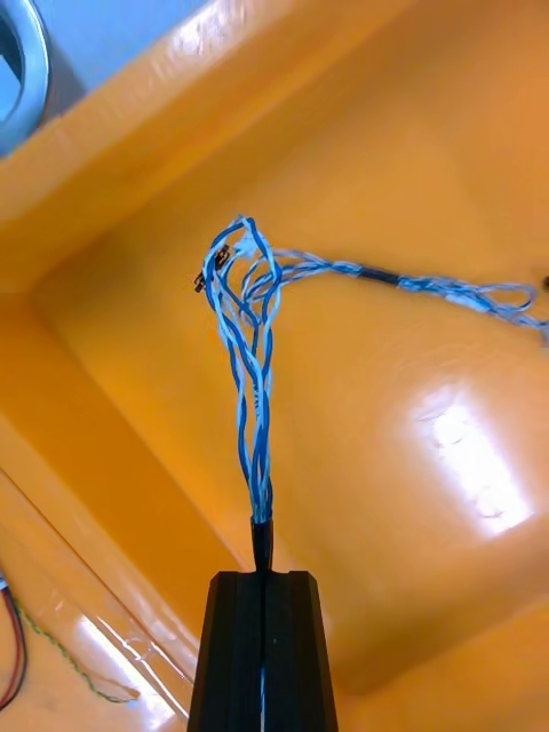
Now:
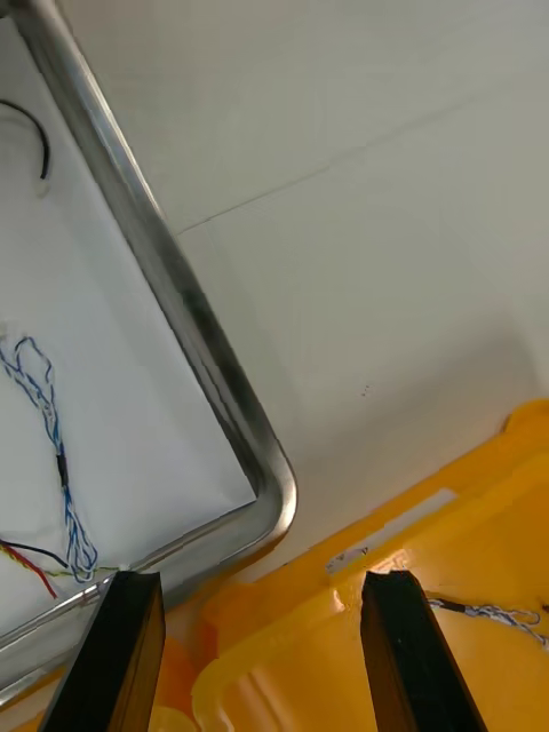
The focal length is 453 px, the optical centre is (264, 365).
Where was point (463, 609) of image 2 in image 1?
[399, 278]
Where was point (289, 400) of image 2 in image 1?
out of view
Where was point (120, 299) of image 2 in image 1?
out of view
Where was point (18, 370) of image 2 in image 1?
out of view
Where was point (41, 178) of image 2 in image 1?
out of view
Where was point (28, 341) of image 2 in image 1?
out of view
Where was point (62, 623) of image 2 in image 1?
out of view
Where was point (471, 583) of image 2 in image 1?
[414, 244]
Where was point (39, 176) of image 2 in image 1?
out of view
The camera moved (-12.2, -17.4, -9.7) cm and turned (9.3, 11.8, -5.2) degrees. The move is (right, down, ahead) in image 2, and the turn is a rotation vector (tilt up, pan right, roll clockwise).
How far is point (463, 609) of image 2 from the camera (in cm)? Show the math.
In image 1: (399, 278)
Lens distortion: small
Without the rotation = (399, 278) rotated by (-9.3, -11.8, 5.2) degrees = (304, 362)
Disparity in y = 362 - 609 = -247 px
Pixels from centre = 362 - 365 = -3 px
Depth = (focal length × move down - pixels from centre × move ahead) / disparity = (453 × (-17.4) - (-3) × (-9.7)) / (-247) = (-7882.2 - 29.1) / (-247) = -7911.3 / (-247) = 32.0 cm
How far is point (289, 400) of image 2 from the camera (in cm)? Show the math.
In image 1: out of view, so can't triangulate
Depth ≈ 28.6 cm
